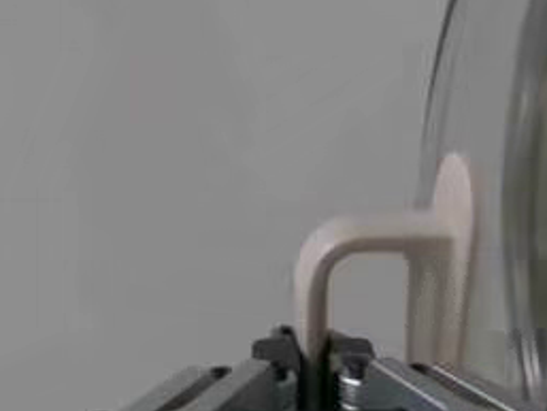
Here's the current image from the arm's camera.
Range to the point at <50, 96>?
A. 20.2 inches
B. 30.3 inches
C. 45.5 inches
A.
What's the range from the camera to the point at <41, 7>?
A. 19.8 inches
B. 34.2 inches
C. 59.1 inches
A.
What's the distance from my viewpoint to the point at <337, 86>?
A. 20.0 inches
B. 193.8 inches
C. 90.9 inches
D. 42.6 inches
A.
For this image, determine the depth of the point at <94, 326>.
A. 196.2 inches
B. 21.2 inches
C. 44.5 inches
D. 93.4 inches
B.
